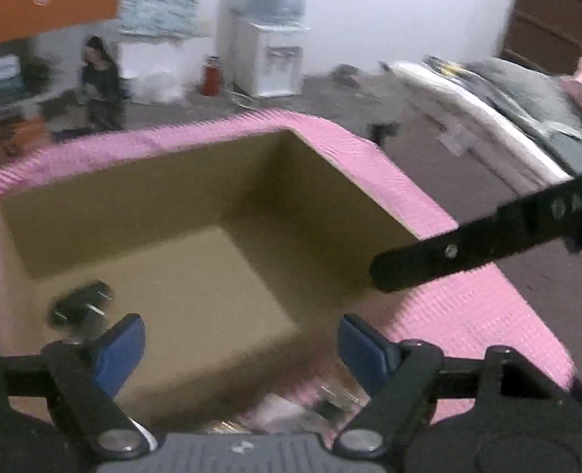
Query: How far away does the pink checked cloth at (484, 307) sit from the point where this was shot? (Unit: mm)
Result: 429 millimeters
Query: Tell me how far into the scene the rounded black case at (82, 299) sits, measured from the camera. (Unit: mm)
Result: 334 millimeters
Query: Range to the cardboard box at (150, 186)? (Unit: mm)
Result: 369 millimeters
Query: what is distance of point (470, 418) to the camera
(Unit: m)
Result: 0.067 meters
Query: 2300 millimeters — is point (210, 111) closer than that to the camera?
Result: yes
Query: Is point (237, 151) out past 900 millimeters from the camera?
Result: no
